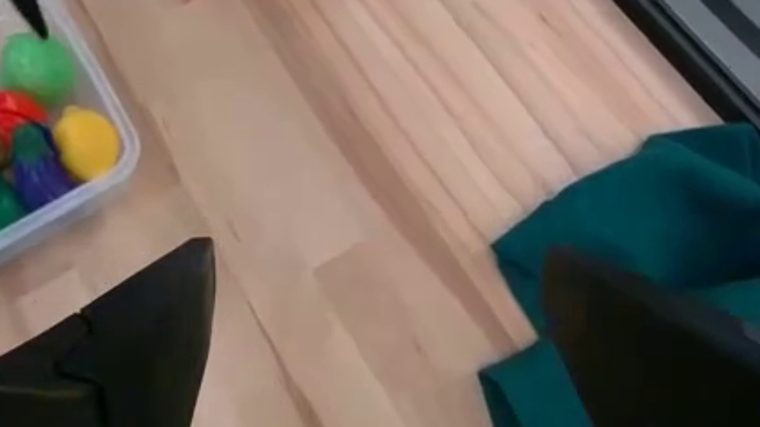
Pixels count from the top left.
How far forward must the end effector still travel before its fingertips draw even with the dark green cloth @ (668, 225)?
26.8 centimetres
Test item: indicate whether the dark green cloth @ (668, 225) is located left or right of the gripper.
Right
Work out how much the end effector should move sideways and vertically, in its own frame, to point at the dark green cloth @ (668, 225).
Right 22.8 centimetres, down 12.2 centimetres
